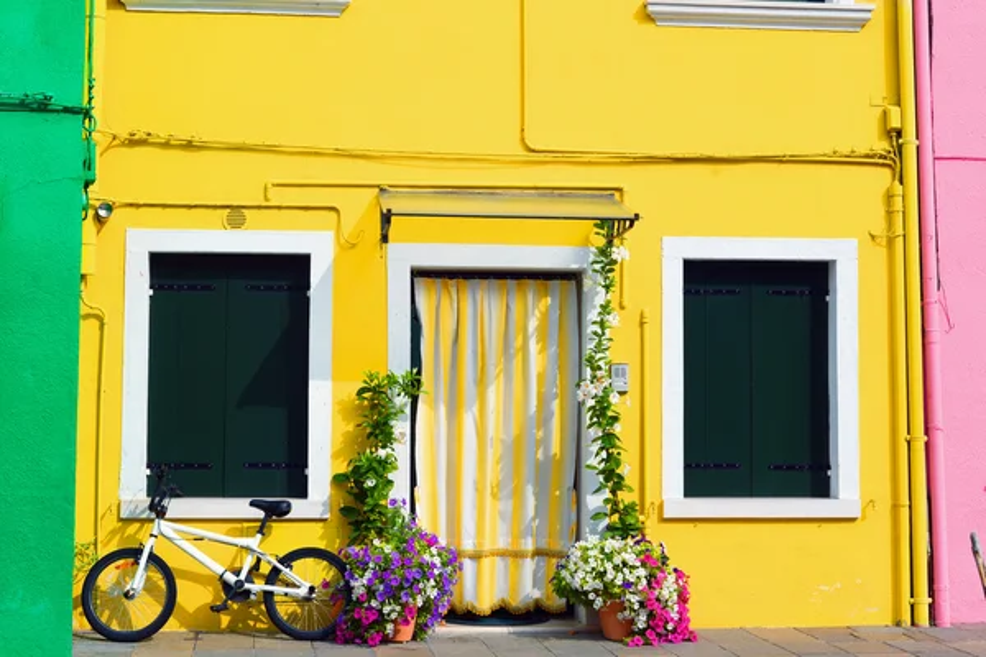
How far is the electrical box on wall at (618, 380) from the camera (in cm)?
989.8
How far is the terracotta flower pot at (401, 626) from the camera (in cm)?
922.7
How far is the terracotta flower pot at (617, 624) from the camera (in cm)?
940.6
